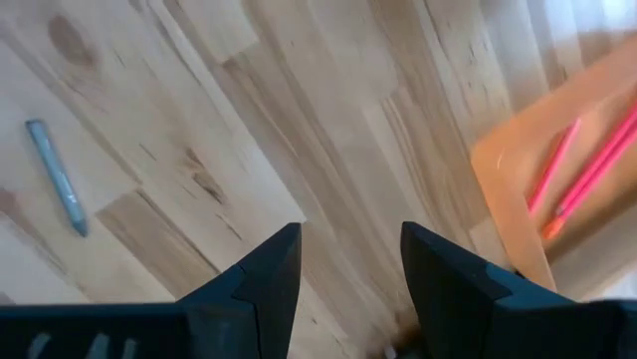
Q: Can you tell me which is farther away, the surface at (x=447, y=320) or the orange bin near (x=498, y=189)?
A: The orange bin near (x=498, y=189).
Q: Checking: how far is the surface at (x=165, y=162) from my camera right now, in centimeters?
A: 24.5 cm.
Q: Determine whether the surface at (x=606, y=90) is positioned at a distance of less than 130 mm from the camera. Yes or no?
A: No.
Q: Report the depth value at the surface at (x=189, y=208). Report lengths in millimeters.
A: 259 mm.
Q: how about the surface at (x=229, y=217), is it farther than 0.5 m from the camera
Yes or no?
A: No.
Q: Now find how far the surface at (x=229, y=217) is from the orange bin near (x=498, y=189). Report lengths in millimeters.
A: 249 mm.
